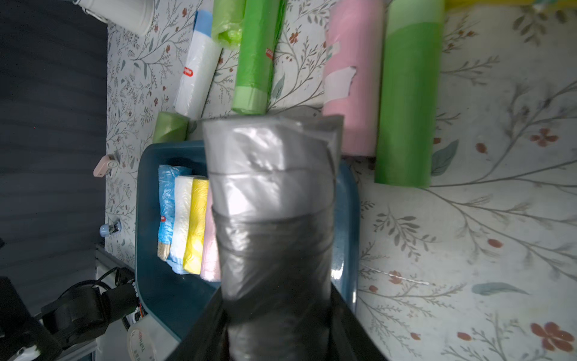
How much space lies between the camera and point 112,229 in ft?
1.784

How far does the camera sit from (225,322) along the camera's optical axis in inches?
2.92

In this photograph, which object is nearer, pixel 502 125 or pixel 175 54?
pixel 502 125

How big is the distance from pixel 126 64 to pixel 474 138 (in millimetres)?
712

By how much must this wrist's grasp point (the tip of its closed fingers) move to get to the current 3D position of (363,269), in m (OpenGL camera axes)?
(0.087, -0.039, -0.117)

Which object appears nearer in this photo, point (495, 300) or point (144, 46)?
point (495, 300)

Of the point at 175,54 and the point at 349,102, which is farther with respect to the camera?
the point at 175,54

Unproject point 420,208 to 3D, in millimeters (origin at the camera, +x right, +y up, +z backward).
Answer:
(129, -26, -185)

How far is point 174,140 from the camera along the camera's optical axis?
1.145 feet

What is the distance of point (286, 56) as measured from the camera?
0.264m

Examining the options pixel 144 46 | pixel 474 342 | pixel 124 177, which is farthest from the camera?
pixel 124 177

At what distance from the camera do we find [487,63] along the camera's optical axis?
16.1cm

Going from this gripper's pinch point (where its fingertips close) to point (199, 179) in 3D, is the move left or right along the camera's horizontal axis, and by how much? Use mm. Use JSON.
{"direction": "left", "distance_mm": 117}

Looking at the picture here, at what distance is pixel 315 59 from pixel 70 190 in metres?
0.804

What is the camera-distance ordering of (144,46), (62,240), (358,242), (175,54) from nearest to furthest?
1. (358,242)
2. (175,54)
3. (144,46)
4. (62,240)

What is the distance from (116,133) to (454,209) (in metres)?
0.736

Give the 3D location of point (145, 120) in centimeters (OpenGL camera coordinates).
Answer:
(-31.6, 12.4, -47.6)

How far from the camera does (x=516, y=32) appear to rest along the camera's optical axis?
152 mm

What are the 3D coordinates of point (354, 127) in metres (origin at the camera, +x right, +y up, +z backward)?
(0.064, 0.040, -0.174)

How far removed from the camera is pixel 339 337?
0.068 meters

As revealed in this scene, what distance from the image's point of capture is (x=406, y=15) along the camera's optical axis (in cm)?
16.0

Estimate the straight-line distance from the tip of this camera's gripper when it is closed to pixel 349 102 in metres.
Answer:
0.148

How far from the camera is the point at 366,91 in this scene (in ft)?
0.558

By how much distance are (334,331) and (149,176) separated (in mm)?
356

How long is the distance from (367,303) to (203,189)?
241 mm

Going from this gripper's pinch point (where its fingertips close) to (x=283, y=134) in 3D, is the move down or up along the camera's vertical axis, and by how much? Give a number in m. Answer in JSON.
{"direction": "up", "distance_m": 0.061}

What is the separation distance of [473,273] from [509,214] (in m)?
0.052
